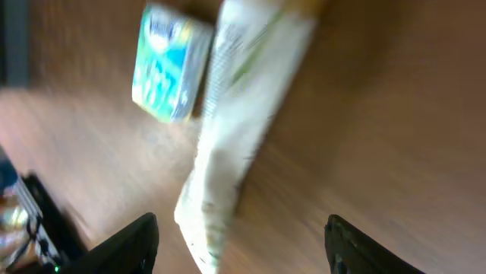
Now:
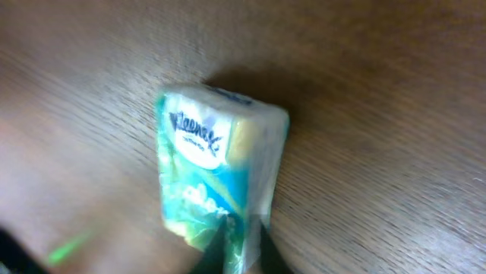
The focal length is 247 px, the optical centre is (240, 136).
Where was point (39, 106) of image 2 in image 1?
hidden
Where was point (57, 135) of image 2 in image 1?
[172, 141]
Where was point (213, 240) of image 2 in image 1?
on the gripper
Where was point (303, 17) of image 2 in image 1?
out of view
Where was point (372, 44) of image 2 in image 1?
out of view
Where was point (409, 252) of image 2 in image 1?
out of view
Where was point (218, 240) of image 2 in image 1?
on the gripper
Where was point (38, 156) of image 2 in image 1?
[138, 154]
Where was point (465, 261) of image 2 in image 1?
out of view
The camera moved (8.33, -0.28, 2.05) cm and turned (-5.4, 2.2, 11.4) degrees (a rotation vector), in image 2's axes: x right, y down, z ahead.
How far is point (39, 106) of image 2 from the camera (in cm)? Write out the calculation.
In image 1: hidden, so can't triangulate
Depth by eye ≈ 20.5 cm
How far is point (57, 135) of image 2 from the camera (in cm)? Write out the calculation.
In image 1: (172, 141)
Lens distortion: small
Corrected for the turn = (172, 141) rotated by (5.4, -2.2, -11.4) degrees = (162, 132)
Disparity in x = 162 − 57 = 105 px
Pixels from centre = 162 − 240 = -78 px
Depth = (focal length × move right − pixels from centre × move ahead) ÷ disparity = (247 × 8.33 − (-78) × 2.05) ÷ 105 = (2057.51 − (-159.9)) ÷ 105 = 2217.41 ÷ 105 = 21.1 cm
